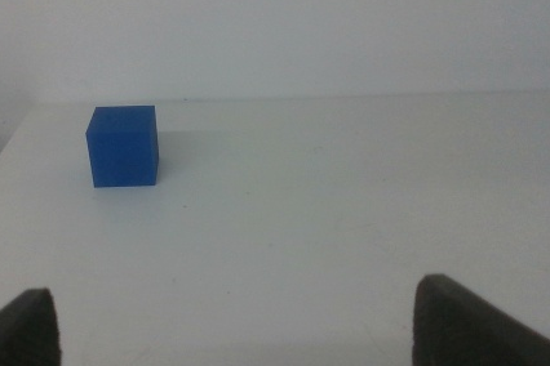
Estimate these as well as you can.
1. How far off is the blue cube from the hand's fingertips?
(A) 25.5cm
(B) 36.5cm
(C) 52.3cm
B
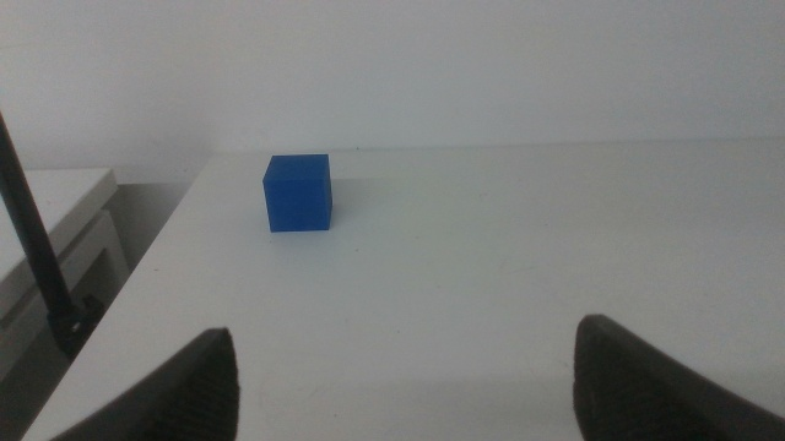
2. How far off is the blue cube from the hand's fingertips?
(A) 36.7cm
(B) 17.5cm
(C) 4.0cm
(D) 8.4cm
A
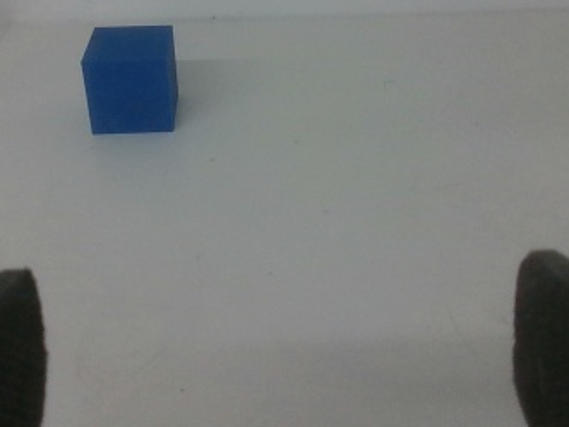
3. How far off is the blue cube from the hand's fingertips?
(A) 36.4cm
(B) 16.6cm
A
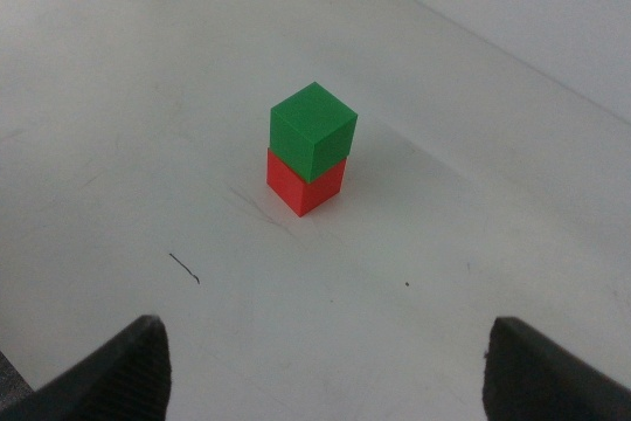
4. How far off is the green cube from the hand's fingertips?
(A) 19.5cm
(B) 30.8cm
B
